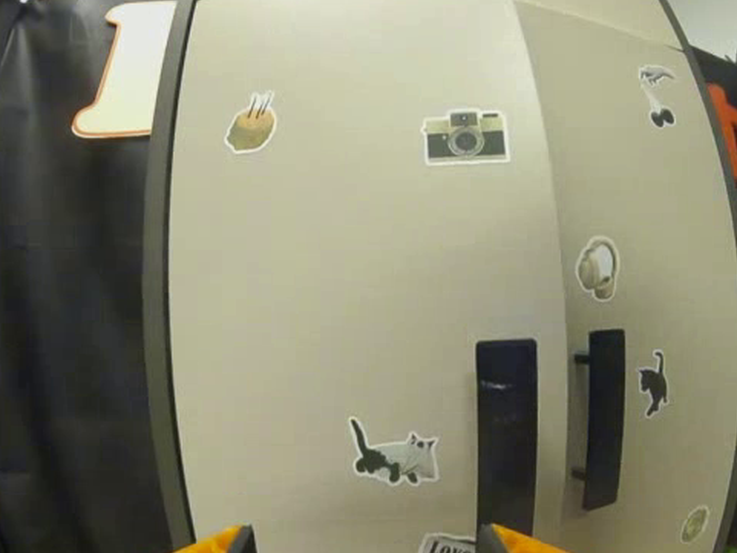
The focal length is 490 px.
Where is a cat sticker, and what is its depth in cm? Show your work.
Position in the image: (400, 461)
Edges: (356, 447), (436, 466)
Apparent size = √((436 − 356)² + (466 − 447)²) = 82 px
Real size ≈ 4.5 cm
Distance from the camera = focal length × real size ÷ apparent size = 490 × 4.5 ÷ 82 = 26.9 cm
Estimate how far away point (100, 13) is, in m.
0.56
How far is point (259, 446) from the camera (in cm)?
26.9
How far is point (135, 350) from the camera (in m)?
0.61
